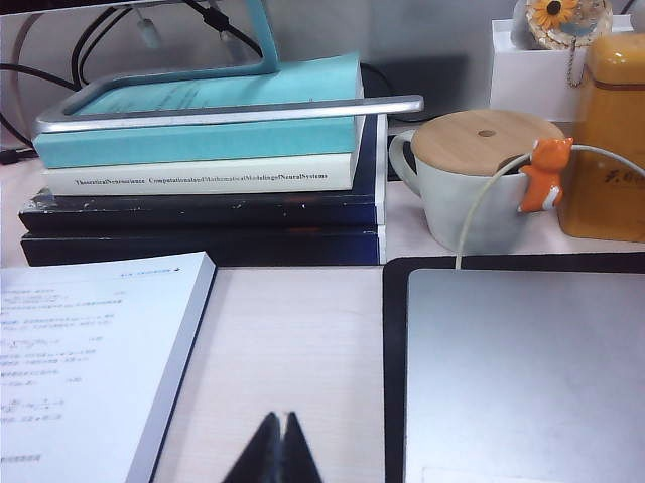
Camera-to-surface at (540, 115) range (centimetres)? Tell me briefly.
The surface at (540, 115) sits about 36.8 centimetres away.
Need depth of the silver laptop located at (524, 372) from the camera. (in centimetres) Tell me briefly.
Approximately 22.6 centimetres.
Estimate the depth separation of the surface at (74, 86) relative to the lidded mug located at (452, 201). (in centimetres) Tell me briefly.
The surface at (74, 86) is farther by 22.2 centimetres.
Based on this photo, what's the distance between the lidded mug located at (452, 201) and the silver laptop located at (524, 372) (centimetres)? Tell me briefly.
Somewhere around 13.1 centimetres.
What's the z-distance of the surface at (211, 217) from the camera (centimetres)? Tell me briefly.
It's roughly 35.3 centimetres from the lens.
please estimate depth for the surface at (186, 353)
(in centimetres) Tell me briefly.
28.4 centimetres or so.
